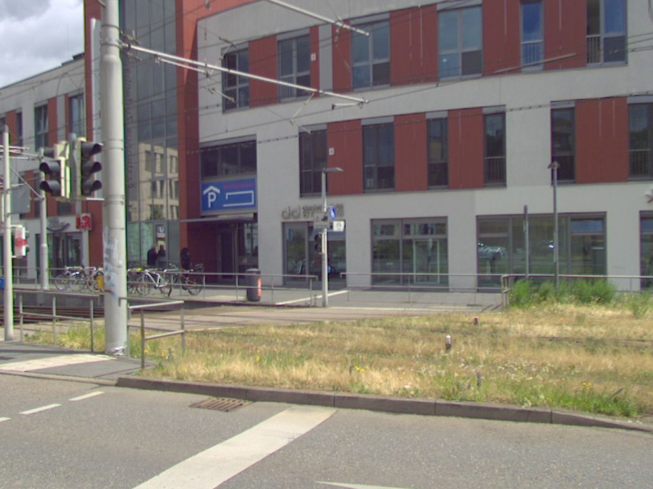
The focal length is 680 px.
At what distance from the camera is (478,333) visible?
1280 cm

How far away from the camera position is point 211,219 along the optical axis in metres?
31.7

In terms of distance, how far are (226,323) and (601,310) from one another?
9.41m

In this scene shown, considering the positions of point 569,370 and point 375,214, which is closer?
point 569,370

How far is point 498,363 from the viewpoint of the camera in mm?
9795

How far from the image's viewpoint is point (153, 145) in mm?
32335

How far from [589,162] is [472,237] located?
4658 mm

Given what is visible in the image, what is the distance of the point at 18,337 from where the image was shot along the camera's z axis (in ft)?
44.9

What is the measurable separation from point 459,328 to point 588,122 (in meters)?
13.9

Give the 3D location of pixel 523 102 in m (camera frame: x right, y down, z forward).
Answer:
(6.99, -4.98, 25.45)

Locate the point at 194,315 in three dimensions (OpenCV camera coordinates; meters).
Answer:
(-3.71, 1.94, 18.75)

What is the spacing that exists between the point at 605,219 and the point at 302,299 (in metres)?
11.0

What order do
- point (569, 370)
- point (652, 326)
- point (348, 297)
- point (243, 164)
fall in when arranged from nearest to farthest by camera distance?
point (569, 370) < point (652, 326) < point (348, 297) < point (243, 164)

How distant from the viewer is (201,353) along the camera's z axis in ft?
32.0

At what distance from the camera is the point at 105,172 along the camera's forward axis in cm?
1030

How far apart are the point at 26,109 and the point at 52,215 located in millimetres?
7275

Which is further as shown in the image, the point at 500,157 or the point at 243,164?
the point at 243,164

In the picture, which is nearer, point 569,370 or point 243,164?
point 569,370

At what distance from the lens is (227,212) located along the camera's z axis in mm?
30579

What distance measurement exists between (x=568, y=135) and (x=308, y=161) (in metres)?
9.87

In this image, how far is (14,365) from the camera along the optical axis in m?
9.35

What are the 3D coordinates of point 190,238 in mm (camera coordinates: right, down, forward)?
(-6317, -295, 30853)

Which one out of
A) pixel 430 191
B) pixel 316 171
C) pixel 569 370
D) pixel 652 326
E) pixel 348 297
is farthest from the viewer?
pixel 316 171
